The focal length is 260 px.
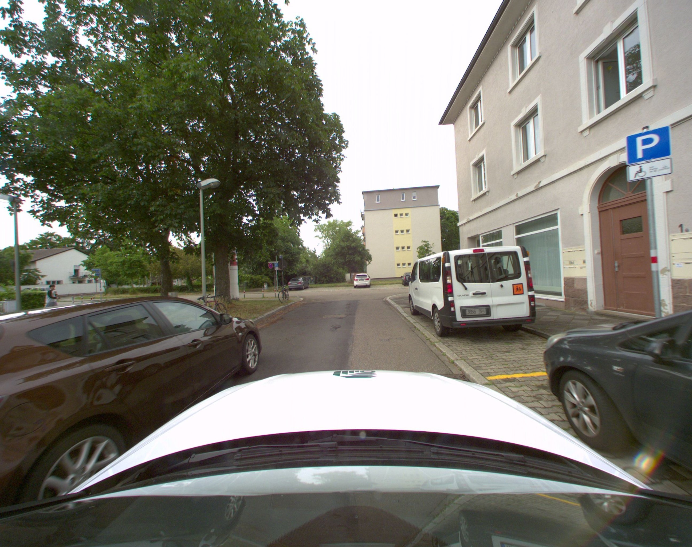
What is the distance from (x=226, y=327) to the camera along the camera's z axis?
3.68m

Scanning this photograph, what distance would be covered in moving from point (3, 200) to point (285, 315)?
11.6 m

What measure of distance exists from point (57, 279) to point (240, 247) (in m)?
57.8

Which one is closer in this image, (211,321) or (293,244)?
(211,321)

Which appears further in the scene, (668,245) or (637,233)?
(637,233)

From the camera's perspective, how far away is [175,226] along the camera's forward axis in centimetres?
853

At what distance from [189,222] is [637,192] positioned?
1251cm

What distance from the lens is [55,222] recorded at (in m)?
10.6

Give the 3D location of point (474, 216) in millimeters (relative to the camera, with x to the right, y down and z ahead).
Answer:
(6072, -2700, 12728)

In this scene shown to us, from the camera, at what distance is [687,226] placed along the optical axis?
4671 millimetres

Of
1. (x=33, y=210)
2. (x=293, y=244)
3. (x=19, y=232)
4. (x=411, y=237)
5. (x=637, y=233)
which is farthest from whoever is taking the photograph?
(x=411, y=237)

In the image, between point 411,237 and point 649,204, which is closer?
point 649,204

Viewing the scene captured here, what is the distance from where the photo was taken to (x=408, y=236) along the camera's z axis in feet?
142

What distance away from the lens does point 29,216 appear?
1053cm

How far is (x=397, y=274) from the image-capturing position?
143ft

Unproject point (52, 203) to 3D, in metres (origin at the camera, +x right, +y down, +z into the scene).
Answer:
(-13.41, -3.01, 11.64)

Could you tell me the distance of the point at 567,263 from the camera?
733 cm

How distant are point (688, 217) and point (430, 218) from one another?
39.7 m

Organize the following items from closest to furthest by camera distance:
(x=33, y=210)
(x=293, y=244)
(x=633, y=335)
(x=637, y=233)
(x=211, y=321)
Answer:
1. (x=633, y=335)
2. (x=211, y=321)
3. (x=637, y=233)
4. (x=33, y=210)
5. (x=293, y=244)

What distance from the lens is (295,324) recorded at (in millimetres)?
8561

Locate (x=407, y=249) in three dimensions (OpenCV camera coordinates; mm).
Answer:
(9540, -3829, 43619)

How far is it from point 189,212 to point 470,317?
378 inches

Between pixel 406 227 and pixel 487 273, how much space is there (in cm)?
3927
